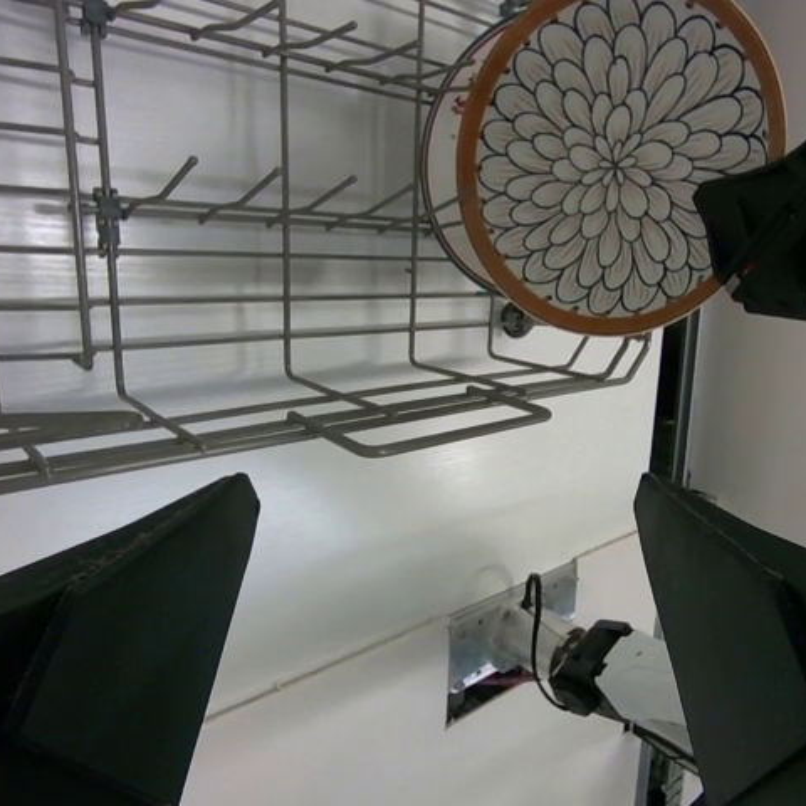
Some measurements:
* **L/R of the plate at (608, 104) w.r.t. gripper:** Right.
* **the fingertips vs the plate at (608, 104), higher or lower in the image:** Lower.
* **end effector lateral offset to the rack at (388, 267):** Left by 56 millimetres.
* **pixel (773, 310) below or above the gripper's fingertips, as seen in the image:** Above.
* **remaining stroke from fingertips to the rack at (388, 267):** 337 millimetres.
